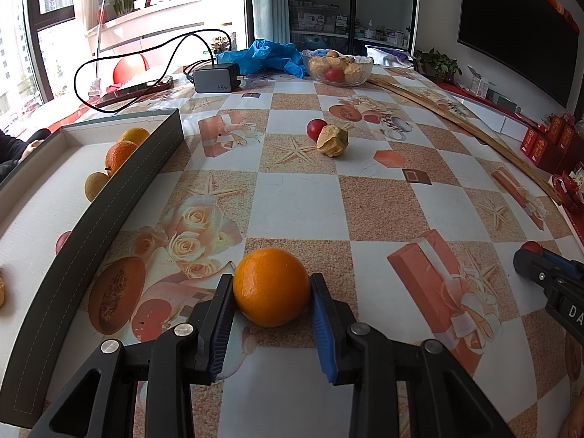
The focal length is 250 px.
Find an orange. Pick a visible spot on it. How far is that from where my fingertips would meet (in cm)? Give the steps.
Where the fingertips would meet: pixel (270, 285), depth ≈ 13.1 cm
Orange: pixel (271, 280), depth ≈ 9.7 cm
Forward = object depth - fingertip depth = 9.7 - 13.1 = -3.4 cm
Right of the fingertips ≈ 0.0 cm
Down from the fingertips ≈ -1.1 cm
Straight-line distance = √(forward² + right² + down²) = √((-3.4)² + 0.0² + (-1.1)²) = 3.6 cm
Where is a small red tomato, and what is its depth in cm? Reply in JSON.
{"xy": [314, 127], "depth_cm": 21.4}
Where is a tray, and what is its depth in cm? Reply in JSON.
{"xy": [57, 162], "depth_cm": 23.3}
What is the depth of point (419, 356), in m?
0.06
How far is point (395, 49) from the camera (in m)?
1.30
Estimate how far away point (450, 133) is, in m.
0.26
